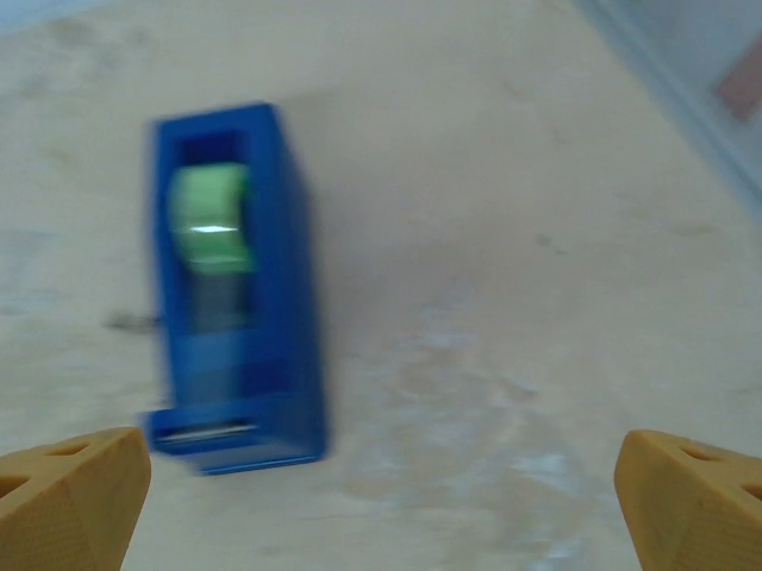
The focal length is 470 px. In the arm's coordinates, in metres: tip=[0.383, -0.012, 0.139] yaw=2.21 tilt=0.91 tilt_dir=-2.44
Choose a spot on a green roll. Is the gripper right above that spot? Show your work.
Green roll: pixel (211, 217)
Where the gripper would land: (405, 478)
Gap right in the picture ~ -0.068 m
Gap up in the picture ~ 0.087 m
Picture right, in the arm's axes = (cos(yaw), sin(yaw)) = (cos(2.21), sin(2.21)) = (-0.597, 0.803)
Picture up, in the arm's axes = (-sin(yaw), cos(yaw)) = (-0.803, -0.597)
Move = gap right * picture right + gap up * picture up = -0.068 * (-0.597, 0.803) + 0.087 * (-0.803, -0.597) = (-0.029, -0.107) m
New position = tip + move = (0.383, -0.012) + (-0.029, -0.107) = (0.354, -0.119) m
Distance to move = sqrt((-0.029)**2 + (-0.107)**2) = 0.111 m
Lined up (within 0.02 m)? 0.111 >= 0.02, so no
